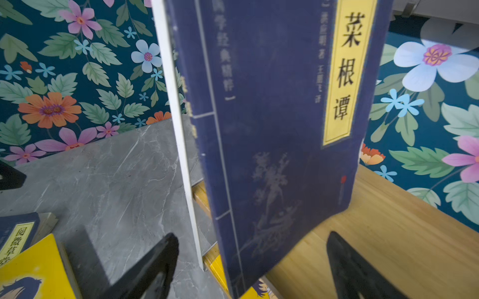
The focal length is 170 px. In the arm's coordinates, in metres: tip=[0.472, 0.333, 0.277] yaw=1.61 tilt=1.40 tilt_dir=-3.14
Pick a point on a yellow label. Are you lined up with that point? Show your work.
Yellow label: at (355, 13)
Where the gripper would land if lowered straight down: (244, 253)
Offset right in the image ≈ 0.043 m
Offset up in the image ≈ 0.070 m
Image right, in the arm's axes = (cos(yaw), sin(yaw)) = (cos(1.61), sin(1.61)) = (-0.039, 0.999)
Image up, in the arm's axes = (-sin(yaw), cos(yaw)) = (-0.999, -0.039)
Move = offset right * image right + offset up * image up = 0.043 * (-0.039, 0.999) + 0.070 * (-0.999, -0.039) = (-0.072, 0.040) m
Target = tip + move = (0.472, 0.333) + (-0.072, 0.040) = (0.400, 0.373) m
Length of the move = sqrt((-0.072)^2 + 0.040^2) = 0.082 m
Lined up (within 0.02 m)? 0.082 >= 0.02, so no
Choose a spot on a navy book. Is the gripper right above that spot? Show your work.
Navy book: at (280, 61)
Where the gripper would land if lowered straight down: (244, 253)
Offset right in the image ≈ 0.003 m
Offset up in the image ≈ 0.043 m
Image right, in the arm's axes = (cos(yaw), sin(yaw)) = (cos(1.61), sin(1.61)) = (-0.039, 0.999)
Image up, in the arm's axes = (-sin(yaw), cos(yaw)) = (-0.999, -0.039)
Move = offset right * image right + offset up * image up = 0.003 * (-0.039, 0.999) + 0.043 * (-0.999, -0.039) = (-0.043, 0.001) m
Target = tip + move = (0.472, 0.333) + (-0.043, 0.001) = (0.429, 0.334) m
Length of the move = sqrt((-0.043)^2 + 0.001^2) = 0.043 m
Lined up (within 0.02 m)? 0.043 >= 0.02, so no
